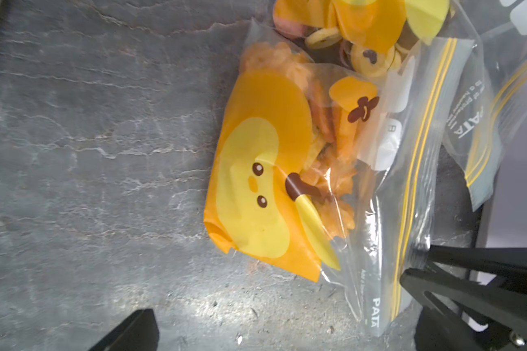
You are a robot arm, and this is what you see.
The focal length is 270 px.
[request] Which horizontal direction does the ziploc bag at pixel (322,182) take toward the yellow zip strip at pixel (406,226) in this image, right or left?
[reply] Right
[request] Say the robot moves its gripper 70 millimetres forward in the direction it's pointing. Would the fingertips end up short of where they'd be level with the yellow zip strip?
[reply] Yes
